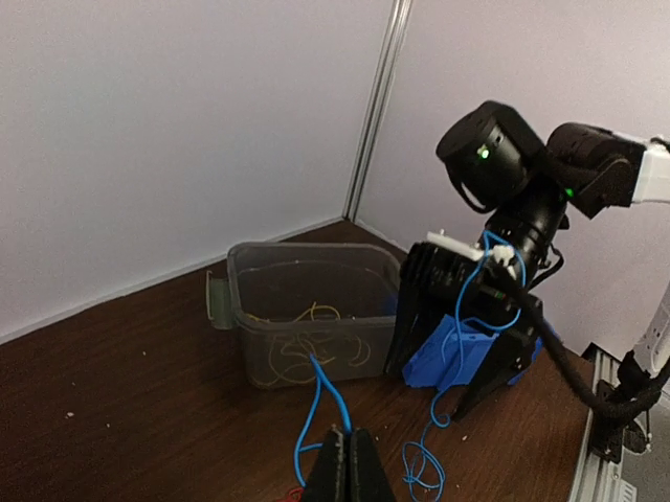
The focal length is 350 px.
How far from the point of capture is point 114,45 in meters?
0.335

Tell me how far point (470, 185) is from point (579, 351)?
67.0cm

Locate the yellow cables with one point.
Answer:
[305,350]

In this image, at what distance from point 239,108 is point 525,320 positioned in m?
0.545

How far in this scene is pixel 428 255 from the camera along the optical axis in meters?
0.186

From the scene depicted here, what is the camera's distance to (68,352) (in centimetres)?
37.6

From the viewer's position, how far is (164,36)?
382 millimetres

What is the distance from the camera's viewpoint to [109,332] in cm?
43.3

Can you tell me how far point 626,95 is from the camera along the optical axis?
1.548ft

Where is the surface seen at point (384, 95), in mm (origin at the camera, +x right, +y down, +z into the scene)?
(101, -412, 803)

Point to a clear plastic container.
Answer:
(226, 297)

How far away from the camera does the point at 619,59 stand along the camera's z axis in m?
0.455

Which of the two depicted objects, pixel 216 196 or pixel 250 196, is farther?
pixel 250 196

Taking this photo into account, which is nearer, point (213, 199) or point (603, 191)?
point (603, 191)

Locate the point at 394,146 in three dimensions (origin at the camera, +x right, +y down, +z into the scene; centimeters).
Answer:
(12.5, -28.7, 84.1)

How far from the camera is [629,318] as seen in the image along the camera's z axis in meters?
0.580

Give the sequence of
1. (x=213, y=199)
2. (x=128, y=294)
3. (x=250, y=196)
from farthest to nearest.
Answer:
1. (x=250, y=196)
2. (x=213, y=199)
3. (x=128, y=294)

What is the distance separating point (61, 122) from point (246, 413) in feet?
1.463

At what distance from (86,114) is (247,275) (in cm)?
32.5
